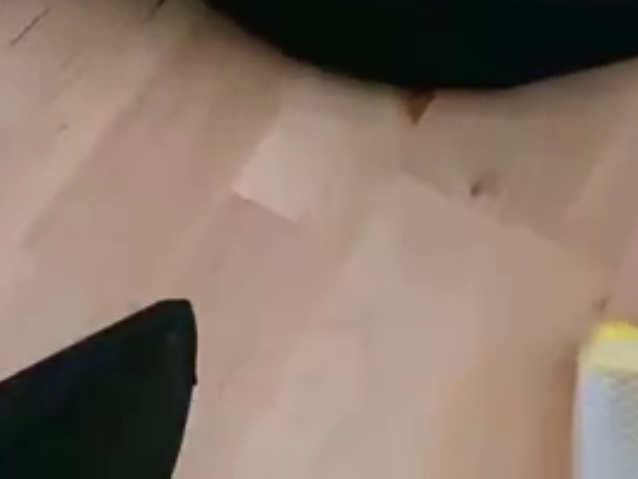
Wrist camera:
Can you tell me which is farther away, the point at (374,244) or the point at (114,448)?
(a) the point at (374,244)
(b) the point at (114,448)
a
Estimate how far from the lens the point at (619,102) is.
(a) 29 cm
(b) 20 cm
a
Tell me how far into the scene the point at (251,208) sits, measured from the camera.
(a) 11 cm
(b) 25 cm
(c) 17 cm
(d) 39 cm
b
depth of the point at (290,215)
(a) 37 cm
(b) 25 cm
b
The point at (610,287) — depth?
(a) 113 cm
(b) 26 cm
(c) 234 cm
(d) 54 cm
b
How far does the camera sit from the point at (501,181)?
(a) 54 cm
(b) 27 cm
b
